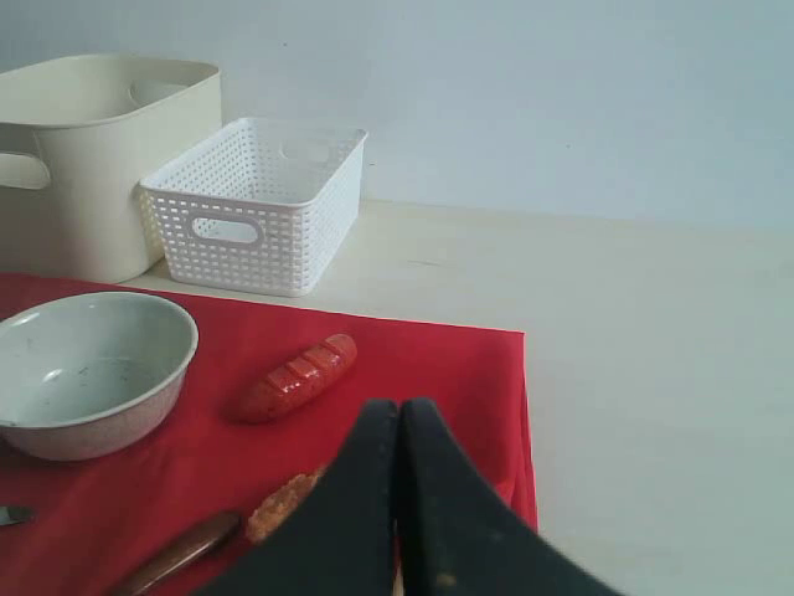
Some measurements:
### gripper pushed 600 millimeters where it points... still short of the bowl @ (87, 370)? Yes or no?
no

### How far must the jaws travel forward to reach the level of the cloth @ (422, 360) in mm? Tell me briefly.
281 millimeters.

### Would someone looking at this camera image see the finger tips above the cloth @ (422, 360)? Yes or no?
No.

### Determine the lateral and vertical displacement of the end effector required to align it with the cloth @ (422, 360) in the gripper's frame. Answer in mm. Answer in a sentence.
You'd move 21 millimeters to the right and 134 millimeters down.

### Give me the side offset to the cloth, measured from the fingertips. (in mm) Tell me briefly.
Probably 21 millimeters to the right.

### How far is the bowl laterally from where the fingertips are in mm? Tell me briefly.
Best guess: 201 millimeters to the left.

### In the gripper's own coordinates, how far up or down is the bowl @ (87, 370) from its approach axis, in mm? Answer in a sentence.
The up/down move of the end effector in its own frame that lines it up with the bowl @ (87, 370) is 129 millimeters down.

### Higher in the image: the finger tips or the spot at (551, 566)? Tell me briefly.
The finger tips are higher in the image.

